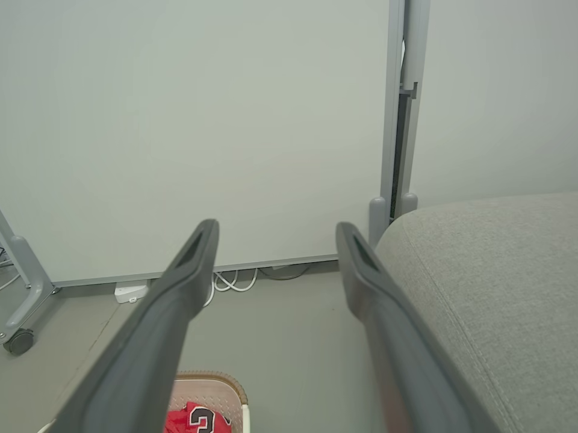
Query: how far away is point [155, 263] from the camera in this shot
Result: Estimated at 796 mm.
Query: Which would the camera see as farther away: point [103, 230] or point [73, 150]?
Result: The farther one is point [103, 230].
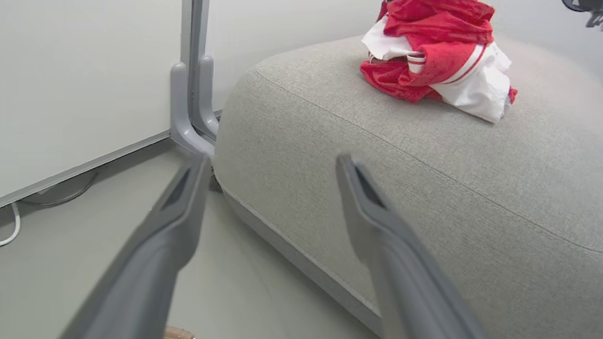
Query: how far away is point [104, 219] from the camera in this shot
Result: Estimated at 639 mm.
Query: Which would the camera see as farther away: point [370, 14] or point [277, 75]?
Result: The farther one is point [370, 14].
